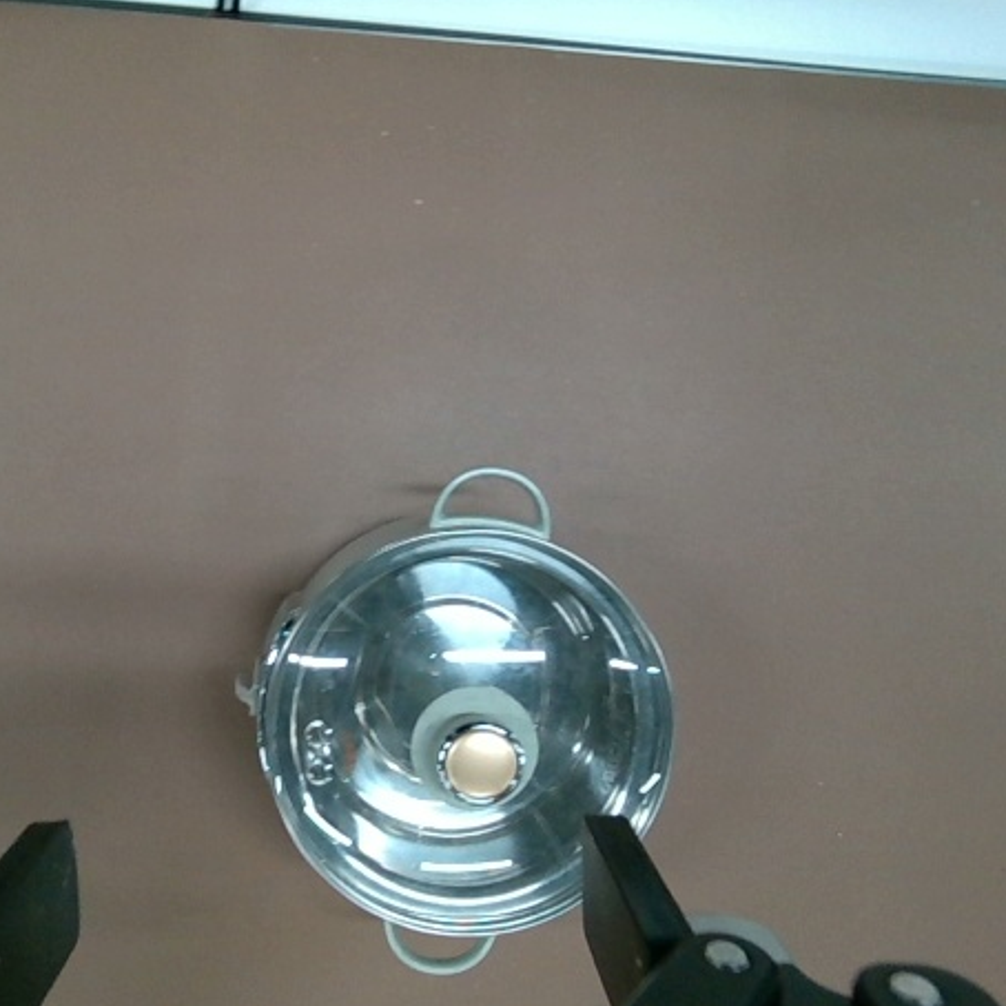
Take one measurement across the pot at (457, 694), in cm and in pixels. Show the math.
Actual span ≈ 23.7 cm
Opposite edges: (302, 851), (624, 596)
Apparent span = √((624 - 302)² + (851 - 596)²) = 411 px
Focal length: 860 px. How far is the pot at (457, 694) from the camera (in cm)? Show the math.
Distance from the camera = focal length × actual span / apparent span = 860 × 23.7 / 411 = 49.6 cm
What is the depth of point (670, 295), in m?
0.624
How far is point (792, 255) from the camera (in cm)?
62.5
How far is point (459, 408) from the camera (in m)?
0.622
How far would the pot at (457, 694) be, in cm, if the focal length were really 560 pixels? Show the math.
Distance from the camera = focal length × actual span / apparent span = 560 × 23.7 / 411 = 32.3 cm
